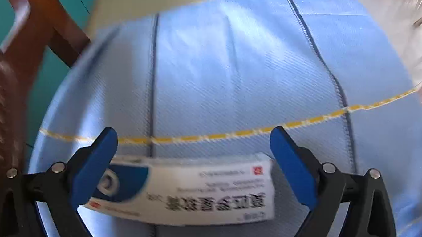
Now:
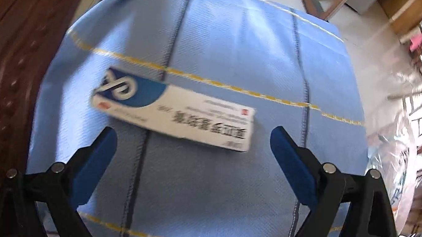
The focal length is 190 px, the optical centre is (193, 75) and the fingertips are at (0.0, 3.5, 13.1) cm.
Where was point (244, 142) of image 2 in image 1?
[266, 208]
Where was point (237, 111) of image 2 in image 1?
[246, 173]
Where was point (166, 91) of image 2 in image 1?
[150, 176]
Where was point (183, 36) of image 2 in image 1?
[160, 90]
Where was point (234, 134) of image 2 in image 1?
[250, 204]
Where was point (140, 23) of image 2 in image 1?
[112, 91]
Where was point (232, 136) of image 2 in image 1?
[246, 207]
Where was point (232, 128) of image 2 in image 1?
[245, 198]
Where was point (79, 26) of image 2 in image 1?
[53, 119]
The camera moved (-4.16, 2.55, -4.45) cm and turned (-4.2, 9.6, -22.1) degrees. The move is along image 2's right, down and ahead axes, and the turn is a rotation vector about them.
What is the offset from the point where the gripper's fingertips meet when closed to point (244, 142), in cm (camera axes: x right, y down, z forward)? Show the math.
Match in image 1: (266, 208)
Lens distortion: large, but it has little effect on this depth
With the camera's turn undone = (266, 208) rotated by (4.2, -9.6, 22.1) degrees = (182, 196)
Shift in x = 182 - 244 = -62 px
Pixels from centre = 182 - 193 = -11 px
Depth = (focal length * move right - pixels from centre * move ahead) / shift = (190 * (-4.16) - (-11) * (-4.45)) / (-62) = (-790.4 - 48.95) / (-62) = -839.35 / (-62) = 13.5 cm
Right of the camera: about 3.9 cm
Down from the camera: about 5.1 cm
Offset = (right, down, depth) - fingertips = (3.9, 5.1, 13.5) - (0.0, 3.5, 13.1) = (3.9, 1.6, 0.4) cm
If I closed now, would that point be between the fingertips? maybe
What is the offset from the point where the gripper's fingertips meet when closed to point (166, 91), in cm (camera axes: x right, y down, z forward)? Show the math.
Match in image 1: (150, 176)
Lens distortion: too large to triangulate
Depth: about 15.0 cm
Right of the camera = (x - centre x) * depth / focal length = (166 - 193) * 15.0 / 190 = -2.1 cm
Down from the camera = (y - centre y) * depth / focal length = (91 - 75) * 15.0 / 190 = 1.3 cm
Offset = (right, down, depth) - fingertips = (-2.1, 1.3, 15.0) - (0.0, 3.5, 13.1) = (-2.1, -2.2, 1.9) cm
If I closed now, would that point be between the fingertips? no
